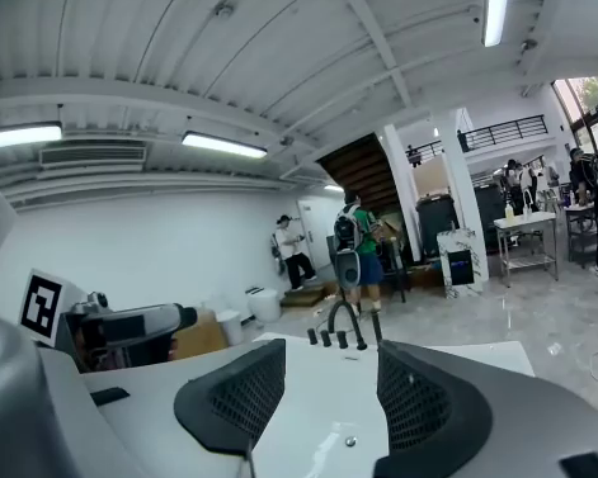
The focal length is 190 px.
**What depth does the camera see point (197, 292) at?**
approximately 2.93 m

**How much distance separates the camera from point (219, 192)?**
approximately 3.63 m

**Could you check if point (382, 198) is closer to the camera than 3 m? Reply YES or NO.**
NO

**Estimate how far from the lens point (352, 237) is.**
approximately 2.15 m

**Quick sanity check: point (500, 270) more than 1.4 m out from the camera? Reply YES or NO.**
YES

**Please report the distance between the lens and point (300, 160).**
approximately 3.81 m

